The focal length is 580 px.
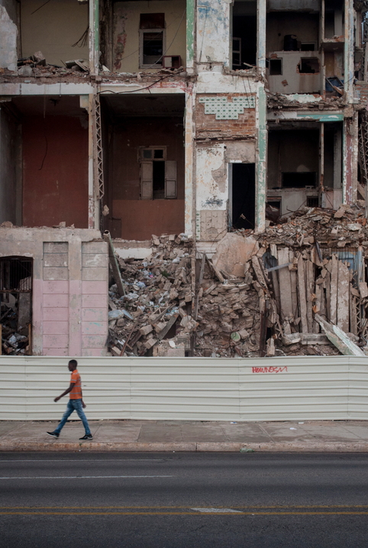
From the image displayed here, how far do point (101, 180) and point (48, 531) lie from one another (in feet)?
55.0

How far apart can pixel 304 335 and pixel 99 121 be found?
10.6 metres

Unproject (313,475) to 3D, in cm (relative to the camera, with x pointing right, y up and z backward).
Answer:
(192, -297, -852)

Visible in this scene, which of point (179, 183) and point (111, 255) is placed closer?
point (111, 255)

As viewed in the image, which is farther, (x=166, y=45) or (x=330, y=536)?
(x=166, y=45)

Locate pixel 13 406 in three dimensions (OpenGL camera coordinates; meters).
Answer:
(-3.69, -2.86, -12.45)

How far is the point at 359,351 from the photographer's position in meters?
16.9

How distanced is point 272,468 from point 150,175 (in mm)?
17305

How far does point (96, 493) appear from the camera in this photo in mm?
7375

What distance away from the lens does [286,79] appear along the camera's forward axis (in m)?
24.5

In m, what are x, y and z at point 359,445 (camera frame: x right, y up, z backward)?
(3.22, -3.16, -10.59)

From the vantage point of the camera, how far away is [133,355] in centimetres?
1672

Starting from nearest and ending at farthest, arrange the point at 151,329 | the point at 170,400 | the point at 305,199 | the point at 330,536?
the point at 330,536 → the point at 170,400 → the point at 151,329 → the point at 305,199

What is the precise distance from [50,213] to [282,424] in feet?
49.0

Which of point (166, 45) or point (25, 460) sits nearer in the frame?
point (25, 460)

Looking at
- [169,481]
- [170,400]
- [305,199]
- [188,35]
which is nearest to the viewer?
[169,481]

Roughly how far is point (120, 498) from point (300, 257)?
516 inches

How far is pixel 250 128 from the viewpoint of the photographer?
21047 millimetres

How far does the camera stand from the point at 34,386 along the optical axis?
40.6 feet

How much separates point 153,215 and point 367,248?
9057 millimetres

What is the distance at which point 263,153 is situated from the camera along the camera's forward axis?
21.1m

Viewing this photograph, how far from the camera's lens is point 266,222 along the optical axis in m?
21.1

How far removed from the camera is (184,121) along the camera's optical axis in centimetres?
2145
